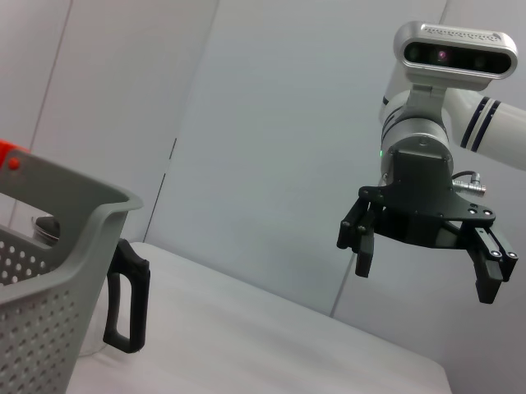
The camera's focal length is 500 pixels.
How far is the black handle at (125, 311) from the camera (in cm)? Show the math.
Actual size: about 10.3 cm
Edge pixels: (122, 351), (130, 247)
Apparent size = sqrt((130 - 122)^2 + (351 - 247)^2) = 104 px
Depth = focal length * actual size / apparent size = 500 * 10.3 / 104 = 49.5 cm
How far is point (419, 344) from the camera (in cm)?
87.6
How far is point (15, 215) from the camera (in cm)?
61.3
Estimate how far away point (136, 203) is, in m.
0.327
